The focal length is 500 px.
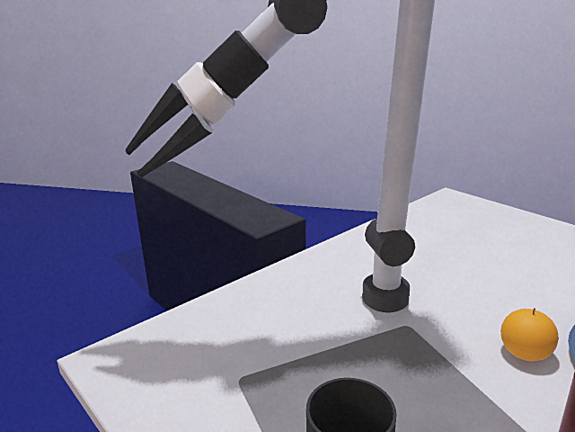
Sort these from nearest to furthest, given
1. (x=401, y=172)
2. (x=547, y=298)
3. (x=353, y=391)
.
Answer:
(x=353, y=391), (x=401, y=172), (x=547, y=298)

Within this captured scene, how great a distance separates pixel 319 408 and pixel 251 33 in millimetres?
428

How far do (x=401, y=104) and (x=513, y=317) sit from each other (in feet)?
1.085

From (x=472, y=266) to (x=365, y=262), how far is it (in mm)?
197

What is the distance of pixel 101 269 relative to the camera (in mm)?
2526

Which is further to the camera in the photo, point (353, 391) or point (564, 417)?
point (564, 417)

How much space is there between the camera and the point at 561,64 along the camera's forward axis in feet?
8.341

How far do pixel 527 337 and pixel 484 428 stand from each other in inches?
5.75

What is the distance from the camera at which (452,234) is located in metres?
1.060

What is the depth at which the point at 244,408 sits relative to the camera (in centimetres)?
63.0

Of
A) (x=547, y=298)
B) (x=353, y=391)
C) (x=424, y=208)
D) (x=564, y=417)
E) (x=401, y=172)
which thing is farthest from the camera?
(x=424, y=208)

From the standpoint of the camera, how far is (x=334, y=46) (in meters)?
2.776

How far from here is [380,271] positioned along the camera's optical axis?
0.798 m

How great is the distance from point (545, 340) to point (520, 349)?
0.034 meters

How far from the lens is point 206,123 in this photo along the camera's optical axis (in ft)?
1.998

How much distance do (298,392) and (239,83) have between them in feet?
1.304

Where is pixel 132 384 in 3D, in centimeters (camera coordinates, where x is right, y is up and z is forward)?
(-20.8, -22.6, 67.2)

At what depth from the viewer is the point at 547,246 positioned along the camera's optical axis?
1003 mm

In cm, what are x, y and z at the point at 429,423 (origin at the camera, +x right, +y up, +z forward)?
(17.0, -24.7, 59.8)

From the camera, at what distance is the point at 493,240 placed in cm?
103.0

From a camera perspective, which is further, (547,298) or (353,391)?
(547,298)

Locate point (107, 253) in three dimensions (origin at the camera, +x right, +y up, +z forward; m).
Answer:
(-0.964, -0.199, 2.684)
